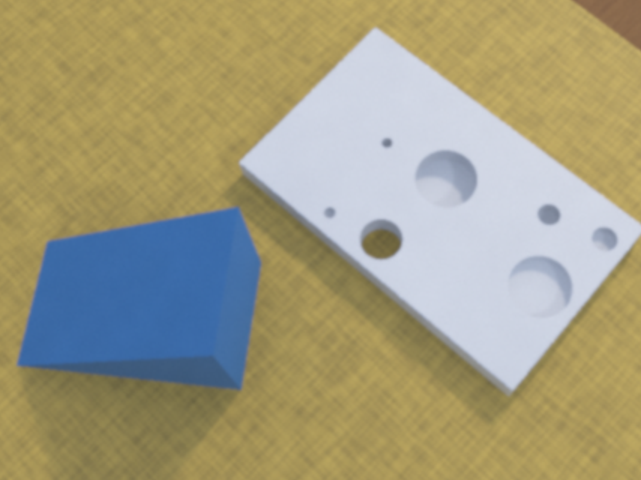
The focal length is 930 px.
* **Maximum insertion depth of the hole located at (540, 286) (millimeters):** 7
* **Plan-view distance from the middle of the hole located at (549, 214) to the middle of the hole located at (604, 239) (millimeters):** 31
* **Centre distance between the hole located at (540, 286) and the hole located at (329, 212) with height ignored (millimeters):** 116
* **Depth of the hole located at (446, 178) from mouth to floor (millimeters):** 13
